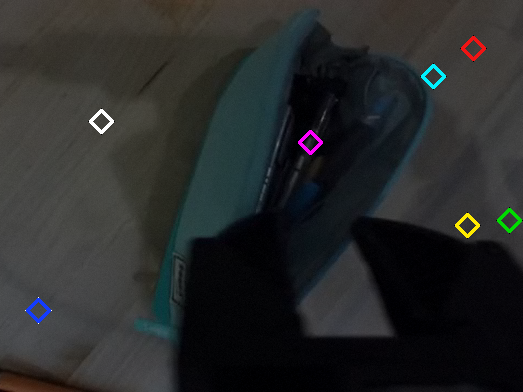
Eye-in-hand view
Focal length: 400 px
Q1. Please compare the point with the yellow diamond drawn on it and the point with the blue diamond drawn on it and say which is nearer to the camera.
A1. the point with the blue diamond drawn on it

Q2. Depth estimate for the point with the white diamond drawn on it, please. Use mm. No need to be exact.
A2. roughly 254 millimetres

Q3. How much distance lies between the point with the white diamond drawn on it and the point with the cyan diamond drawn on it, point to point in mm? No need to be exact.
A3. roughly 259 millimetres

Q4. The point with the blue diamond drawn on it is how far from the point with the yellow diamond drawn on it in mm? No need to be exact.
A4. roughly 353 millimetres

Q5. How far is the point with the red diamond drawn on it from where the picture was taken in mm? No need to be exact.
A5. roughly 341 millimetres

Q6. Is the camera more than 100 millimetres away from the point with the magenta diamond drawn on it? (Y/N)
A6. Y

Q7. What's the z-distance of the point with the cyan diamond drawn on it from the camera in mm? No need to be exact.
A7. roughly 333 millimetres

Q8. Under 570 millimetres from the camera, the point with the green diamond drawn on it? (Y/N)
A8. Y

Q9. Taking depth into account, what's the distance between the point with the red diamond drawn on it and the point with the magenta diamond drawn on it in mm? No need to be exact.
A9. roughly 186 millimetres

